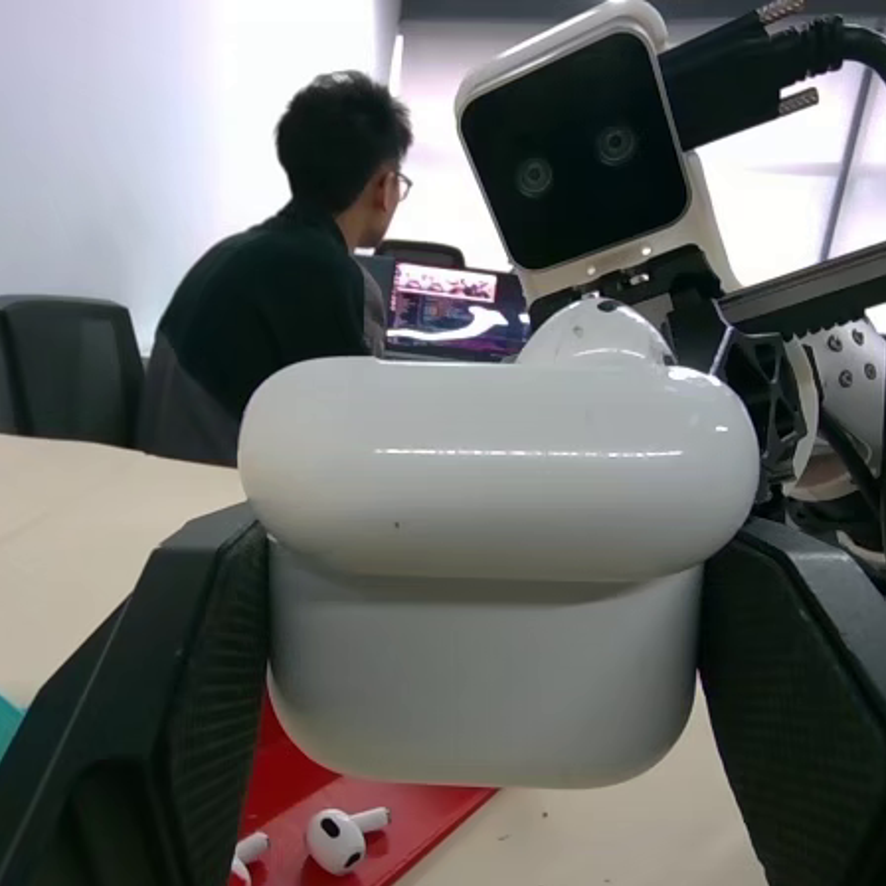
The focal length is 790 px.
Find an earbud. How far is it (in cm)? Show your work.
Position in the image: (337, 835)
Edges: (346, 815), (348, 870)
Span in the image = sqrt((348 - 346)**2 + (870 - 815)**2) = 55 px
Physical span ~ 1.7 cm
Depth = focal length * physical span / span in the image = 790 * 1.7 / 55 = 24.4 cm
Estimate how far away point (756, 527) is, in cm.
8.3
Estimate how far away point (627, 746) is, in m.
0.09
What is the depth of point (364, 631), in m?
0.09
